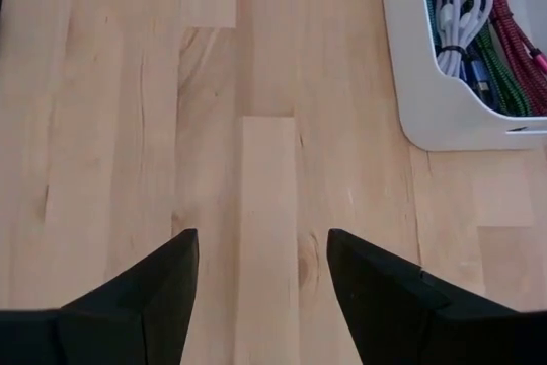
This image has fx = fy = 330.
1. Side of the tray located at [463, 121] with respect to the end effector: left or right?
right
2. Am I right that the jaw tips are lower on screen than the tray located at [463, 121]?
yes
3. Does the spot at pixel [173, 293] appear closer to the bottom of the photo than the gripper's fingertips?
yes
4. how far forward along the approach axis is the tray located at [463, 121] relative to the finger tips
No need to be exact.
approx. 11 cm
